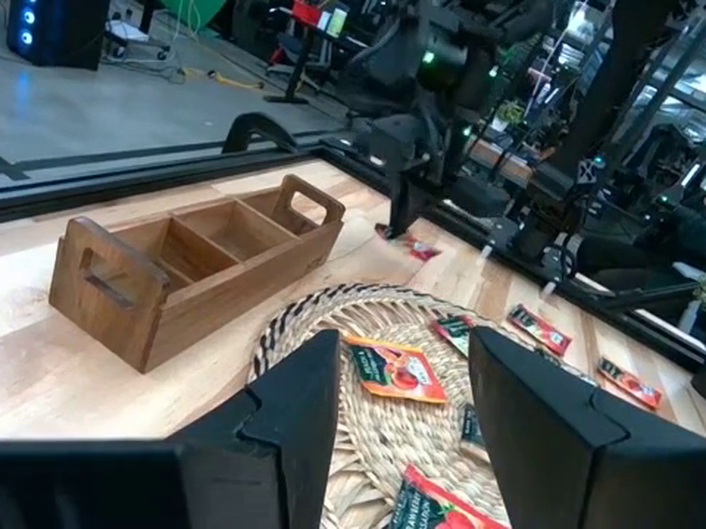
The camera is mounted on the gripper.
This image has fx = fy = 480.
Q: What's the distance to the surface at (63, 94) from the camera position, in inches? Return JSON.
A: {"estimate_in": 111.6}
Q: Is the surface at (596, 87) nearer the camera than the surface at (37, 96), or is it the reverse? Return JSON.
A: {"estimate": "surface at (596, 87)"}
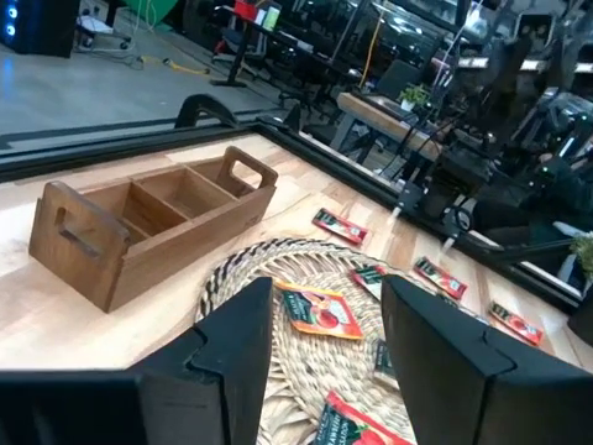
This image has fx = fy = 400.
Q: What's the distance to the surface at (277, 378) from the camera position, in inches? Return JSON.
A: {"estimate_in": 11.4}
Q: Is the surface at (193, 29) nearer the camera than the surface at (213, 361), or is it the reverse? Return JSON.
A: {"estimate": "surface at (213, 361)"}
